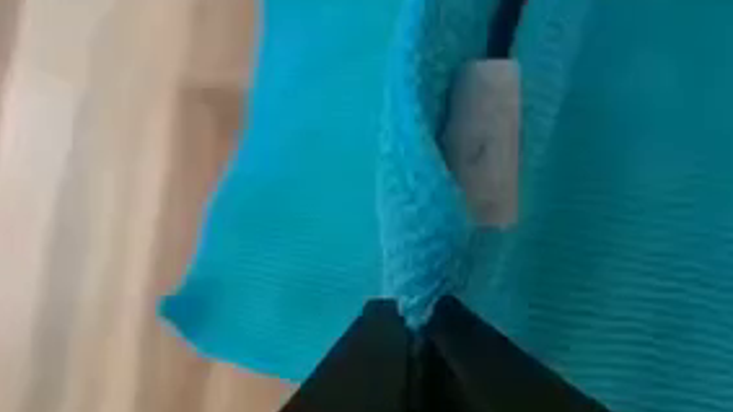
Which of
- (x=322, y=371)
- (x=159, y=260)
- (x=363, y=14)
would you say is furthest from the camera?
(x=159, y=260)

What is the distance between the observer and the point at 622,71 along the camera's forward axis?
0.541 ft

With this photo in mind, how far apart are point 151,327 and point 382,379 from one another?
18.8cm

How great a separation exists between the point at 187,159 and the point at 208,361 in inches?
2.40

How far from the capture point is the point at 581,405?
75mm

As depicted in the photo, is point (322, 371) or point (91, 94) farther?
point (91, 94)

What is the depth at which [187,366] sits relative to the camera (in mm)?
245

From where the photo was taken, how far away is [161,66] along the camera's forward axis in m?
0.263

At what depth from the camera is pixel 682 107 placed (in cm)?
16.2

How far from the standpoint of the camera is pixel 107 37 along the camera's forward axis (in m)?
0.277

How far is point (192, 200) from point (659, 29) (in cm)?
14.3

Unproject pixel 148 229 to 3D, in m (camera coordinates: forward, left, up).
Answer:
(0.260, 0.068, -0.007)

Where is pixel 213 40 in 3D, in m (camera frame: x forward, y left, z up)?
(0.252, 0.047, 0.050)

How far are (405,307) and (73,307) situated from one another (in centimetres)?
20.0

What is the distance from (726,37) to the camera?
0.530 ft

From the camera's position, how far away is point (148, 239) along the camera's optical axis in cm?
25.9

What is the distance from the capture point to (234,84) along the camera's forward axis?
0.808 ft

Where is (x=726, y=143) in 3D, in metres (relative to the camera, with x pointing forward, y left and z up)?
(0.160, -0.067, 0.012)

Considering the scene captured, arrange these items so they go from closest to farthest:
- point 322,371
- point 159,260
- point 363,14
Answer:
point 322,371, point 363,14, point 159,260

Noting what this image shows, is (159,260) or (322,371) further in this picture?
(159,260)

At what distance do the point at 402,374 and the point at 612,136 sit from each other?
0.098m

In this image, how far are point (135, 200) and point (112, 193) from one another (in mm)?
11
